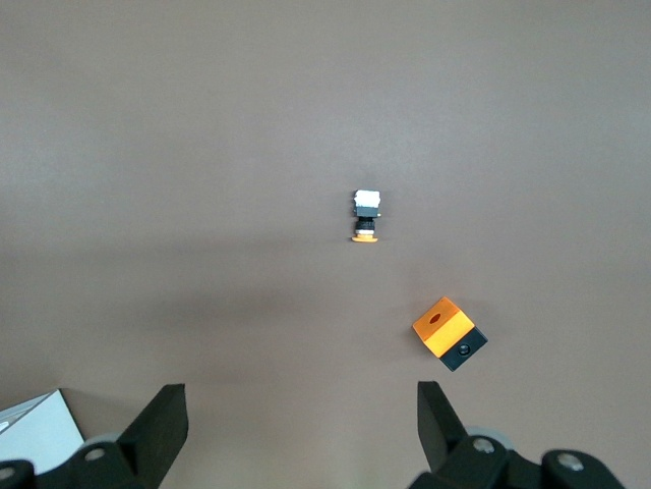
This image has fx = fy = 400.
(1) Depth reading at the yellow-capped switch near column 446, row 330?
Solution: About 22.1 inches
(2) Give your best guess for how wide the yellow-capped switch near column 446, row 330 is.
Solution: About 3.6 inches
